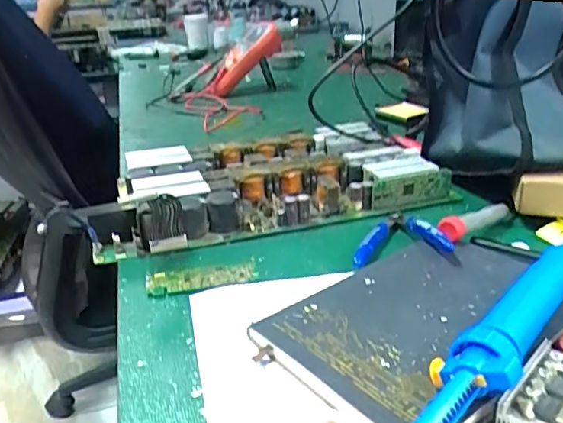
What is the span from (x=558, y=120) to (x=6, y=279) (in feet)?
4.780

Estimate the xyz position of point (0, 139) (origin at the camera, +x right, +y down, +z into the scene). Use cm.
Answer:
(-47.4, -12.2, 90.6)

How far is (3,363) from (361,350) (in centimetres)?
150.8

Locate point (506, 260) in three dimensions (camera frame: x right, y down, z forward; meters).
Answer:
(0.181, 0.040, 0.434)

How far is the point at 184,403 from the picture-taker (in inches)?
12.42

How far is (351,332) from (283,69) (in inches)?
41.64

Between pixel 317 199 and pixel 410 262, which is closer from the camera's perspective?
pixel 410 262

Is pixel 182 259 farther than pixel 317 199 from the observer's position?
No

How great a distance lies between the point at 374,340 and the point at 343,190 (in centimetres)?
27.1

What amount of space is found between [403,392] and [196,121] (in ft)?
2.292

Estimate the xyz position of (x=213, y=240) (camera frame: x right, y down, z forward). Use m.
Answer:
(-0.062, 0.026, 0.496)

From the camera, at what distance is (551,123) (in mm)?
505

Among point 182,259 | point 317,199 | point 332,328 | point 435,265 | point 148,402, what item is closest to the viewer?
point 148,402

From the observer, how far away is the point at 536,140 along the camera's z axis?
50.5 cm

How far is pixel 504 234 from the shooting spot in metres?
0.516

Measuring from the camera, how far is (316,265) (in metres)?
0.450

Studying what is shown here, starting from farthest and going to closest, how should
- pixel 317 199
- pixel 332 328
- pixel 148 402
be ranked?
pixel 317 199
pixel 332 328
pixel 148 402

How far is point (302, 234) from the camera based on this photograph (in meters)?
0.516

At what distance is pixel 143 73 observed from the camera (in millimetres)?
1429

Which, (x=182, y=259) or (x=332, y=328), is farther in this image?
(x=182, y=259)

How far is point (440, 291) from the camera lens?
1.281ft

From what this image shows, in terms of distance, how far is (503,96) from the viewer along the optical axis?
1.731ft

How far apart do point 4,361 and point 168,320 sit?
139.1 centimetres
